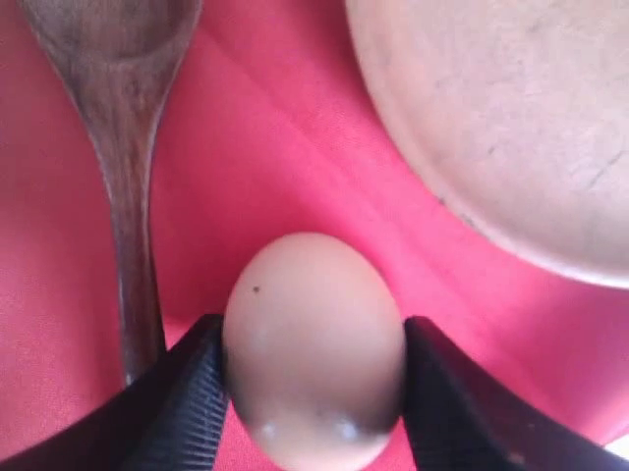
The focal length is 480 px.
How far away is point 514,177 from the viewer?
0.110m

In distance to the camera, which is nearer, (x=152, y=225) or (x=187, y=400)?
(x=187, y=400)

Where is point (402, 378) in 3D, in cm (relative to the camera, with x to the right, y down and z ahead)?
(1.9, 3.5, 10.5)

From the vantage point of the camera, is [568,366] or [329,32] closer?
[329,32]

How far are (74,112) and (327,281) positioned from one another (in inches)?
2.65

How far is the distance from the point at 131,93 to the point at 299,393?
2.76 inches

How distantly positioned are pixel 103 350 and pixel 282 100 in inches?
3.13

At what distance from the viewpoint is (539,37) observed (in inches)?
4.00

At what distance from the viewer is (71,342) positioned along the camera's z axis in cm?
12.6

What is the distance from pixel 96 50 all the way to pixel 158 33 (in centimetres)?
1.3

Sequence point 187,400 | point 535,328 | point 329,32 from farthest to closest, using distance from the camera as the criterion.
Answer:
point 535,328, point 329,32, point 187,400

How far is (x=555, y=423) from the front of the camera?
7.4 centimetres

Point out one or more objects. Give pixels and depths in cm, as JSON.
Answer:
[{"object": "egg", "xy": [313, 325], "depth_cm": 9.6}]

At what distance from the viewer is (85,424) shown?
7.1cm

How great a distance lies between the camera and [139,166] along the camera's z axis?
106 millimetres

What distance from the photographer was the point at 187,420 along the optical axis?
0.085m

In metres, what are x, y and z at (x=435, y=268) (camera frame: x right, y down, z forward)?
(0.031, 0.013, 0.123)

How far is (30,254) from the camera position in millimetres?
118
